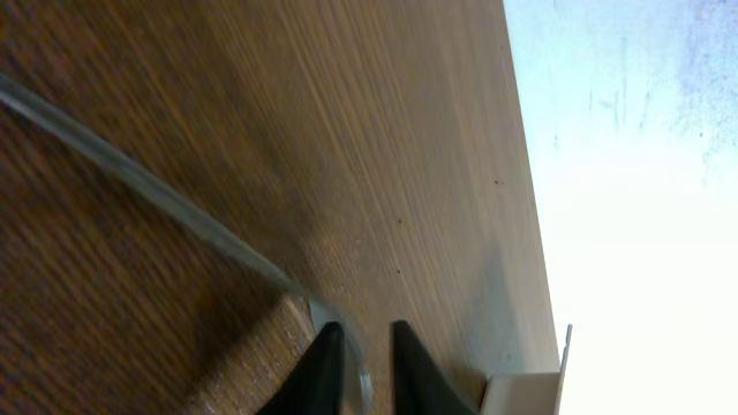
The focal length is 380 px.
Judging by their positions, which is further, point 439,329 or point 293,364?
point 439,329

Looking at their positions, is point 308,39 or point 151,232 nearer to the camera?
point 151,232

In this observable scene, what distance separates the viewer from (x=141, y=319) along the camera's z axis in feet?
0.25

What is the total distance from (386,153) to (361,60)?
0.04 m

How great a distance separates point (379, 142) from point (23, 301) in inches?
4.44

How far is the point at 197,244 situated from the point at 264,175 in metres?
0.03

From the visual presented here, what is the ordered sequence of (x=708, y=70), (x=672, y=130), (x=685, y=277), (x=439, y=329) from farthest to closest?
(x=685, y=277) → (x=672, y=130) → (x=708, y=70) → (x=439, y=329)

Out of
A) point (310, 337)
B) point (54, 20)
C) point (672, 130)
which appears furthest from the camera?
point (672, 130)

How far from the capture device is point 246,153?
0.316 feet

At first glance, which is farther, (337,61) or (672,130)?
(672,130)

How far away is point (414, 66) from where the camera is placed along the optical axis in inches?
6.72

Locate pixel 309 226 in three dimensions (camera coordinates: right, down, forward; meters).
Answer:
(-0.018, 0.006, 0.114)

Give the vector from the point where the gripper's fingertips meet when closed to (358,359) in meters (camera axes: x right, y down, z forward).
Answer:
(-0.003, 0.020, 0.037)

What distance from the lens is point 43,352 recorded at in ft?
0.20

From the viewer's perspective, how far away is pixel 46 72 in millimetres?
64

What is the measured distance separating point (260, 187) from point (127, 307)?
4.1 cm

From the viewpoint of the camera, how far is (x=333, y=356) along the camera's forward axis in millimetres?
74

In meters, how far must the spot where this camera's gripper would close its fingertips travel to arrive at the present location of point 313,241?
0.04

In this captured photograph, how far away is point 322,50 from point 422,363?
98 millimetres

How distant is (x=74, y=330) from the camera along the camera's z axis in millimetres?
66

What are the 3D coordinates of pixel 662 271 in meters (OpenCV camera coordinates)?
(0.280, 0.061, 0.355)

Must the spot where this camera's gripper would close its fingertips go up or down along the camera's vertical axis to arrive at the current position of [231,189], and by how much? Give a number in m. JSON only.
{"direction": "up", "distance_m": 0.038}

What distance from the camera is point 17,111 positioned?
60mm

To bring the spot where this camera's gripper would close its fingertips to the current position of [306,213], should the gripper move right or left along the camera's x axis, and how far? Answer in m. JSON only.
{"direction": "left", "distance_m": 0.018}

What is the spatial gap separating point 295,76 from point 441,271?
0.399 feet

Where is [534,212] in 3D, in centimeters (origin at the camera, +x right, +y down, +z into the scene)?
(16.2, 0.4, 36.8)

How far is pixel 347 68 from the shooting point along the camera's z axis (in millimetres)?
131
